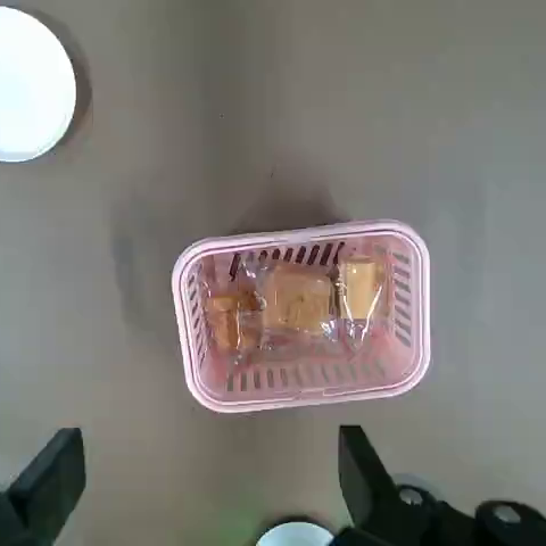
If the end effector travels 20 centimetres straight along where it's pointed, does it stop short of the emptied small pink basket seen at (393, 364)? Answer in JSON.
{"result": true}

How much do the fingers need to go left or right to get in line with the emptied small pink basket (centimetres)? Answer in JSON. Count left as positive.
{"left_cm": -19.8}

